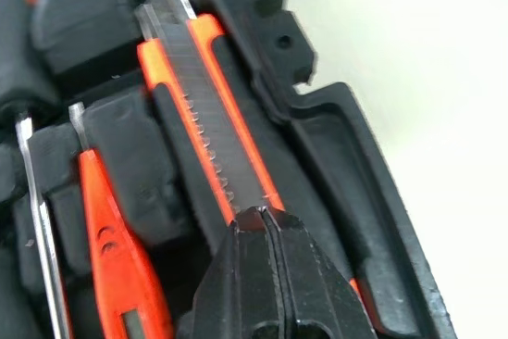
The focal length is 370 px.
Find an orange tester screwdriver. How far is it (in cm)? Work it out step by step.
Location: (128, 290)
Edges: (92, 264), (144, 251)
Apparent size = √((144 - 92)² + (264 - 251)²) = 54 px
Actual size ≈ 1.5 cm
Distance = focal length · actual size / apparent size = 370 · 1.5 / 54 = 10.3 cm
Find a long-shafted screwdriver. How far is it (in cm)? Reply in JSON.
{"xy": [11, 84], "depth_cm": 11.7}
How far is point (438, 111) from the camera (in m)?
0.117
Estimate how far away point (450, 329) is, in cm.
8.2
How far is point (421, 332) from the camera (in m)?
0.086
